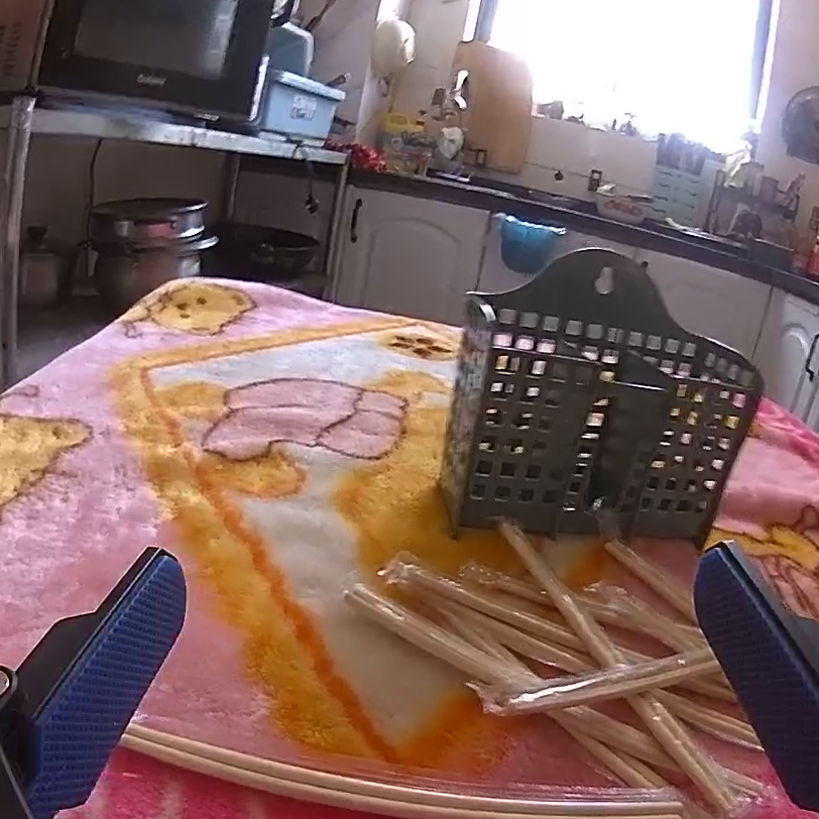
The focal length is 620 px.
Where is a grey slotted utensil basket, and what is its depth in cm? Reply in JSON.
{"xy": [590, 417], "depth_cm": 33.7}
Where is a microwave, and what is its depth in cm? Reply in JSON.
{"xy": [91, 7], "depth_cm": 62.8}
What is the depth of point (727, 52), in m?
1.933
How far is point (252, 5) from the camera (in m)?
0.837
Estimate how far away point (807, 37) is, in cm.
173.8
